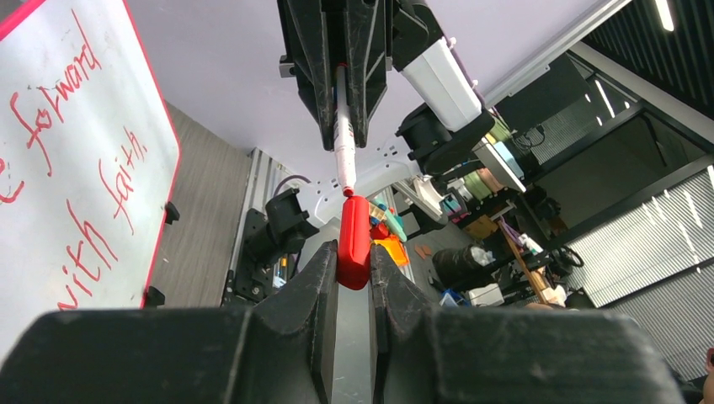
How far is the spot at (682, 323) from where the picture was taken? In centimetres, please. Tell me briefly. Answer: Looking through the camera, the spot at (682, 323) is about 350.4 centimetres away.
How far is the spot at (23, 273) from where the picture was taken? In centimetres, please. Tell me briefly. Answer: Looking through the camera, the spot at (23, 273) is about 25.7 centimetres away.
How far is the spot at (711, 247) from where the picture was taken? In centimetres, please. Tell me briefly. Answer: Looking through the camera, the spot at (711, 247) is about 353.9 centimetres away.
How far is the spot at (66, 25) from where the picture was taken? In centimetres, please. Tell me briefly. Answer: Looking through the camera, the spot at (66, 25) is about 32.5 centimetres away.
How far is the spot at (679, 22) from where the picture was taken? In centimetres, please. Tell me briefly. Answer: Looking through the camera, the spot at (679, 22) is about 340.3 centimetres away.
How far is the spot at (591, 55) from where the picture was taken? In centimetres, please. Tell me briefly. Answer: Looking through the camera, the spot at (591, 55) is about 475.4 centimetres away.
